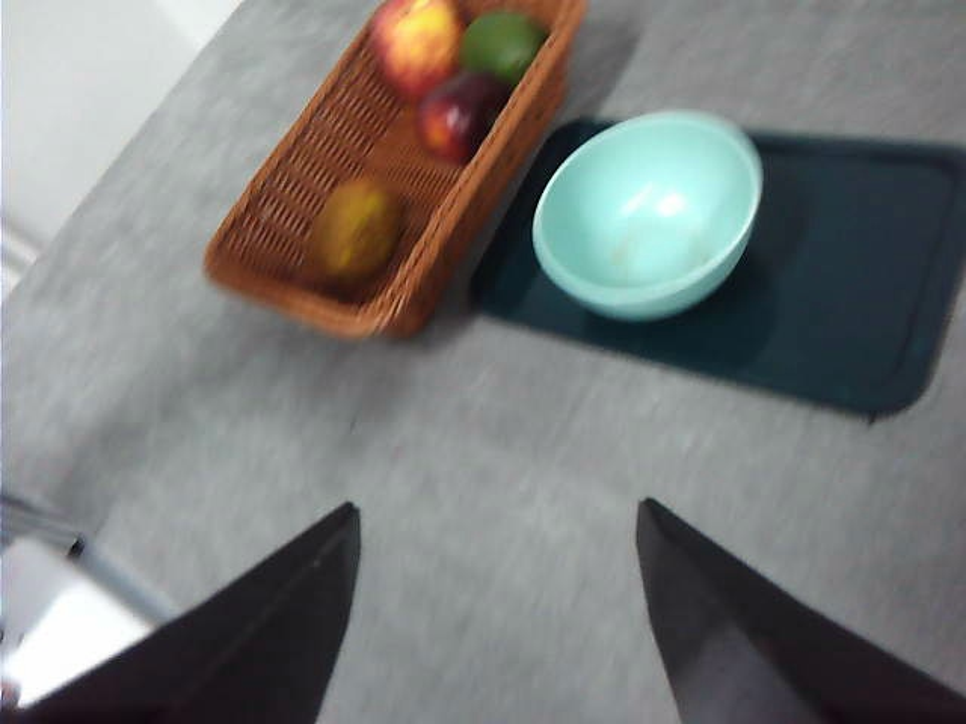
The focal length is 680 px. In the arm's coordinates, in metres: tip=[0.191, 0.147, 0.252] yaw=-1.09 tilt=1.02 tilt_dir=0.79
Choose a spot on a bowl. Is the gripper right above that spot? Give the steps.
Bowl: pixel (642, 219)
Spot straight below the gripper: (721, 692)
Offset right in the picture ≈ 0.002 m
Offset up in the picture ≈ 0.256 m
Picture right, in the arm's axes = (cos(yaw), sin(yaw)) = (cos(-1.09), sin(-1.09)) = (0.462, -0.887)
Picture up, in the arm's axes = (-sin(yaw), cos(yaw)) = (0.887, 0.462)
Move = offset right * picture right + offset up * picture up = 0.002 * (0.462, -0.887) + 0.256 * (0.887, 0.462) = (0.228, 0.116) m
Target = tip + move = (0.191, 0.147) + (0.228, 0.116) = (0.419, 0.263) m
Length of the move = sqrt(0.228^2 + 0.116^2) = 0.256 m
Lined up (within 0.02 m)? 0.256 >= 0.02, so no
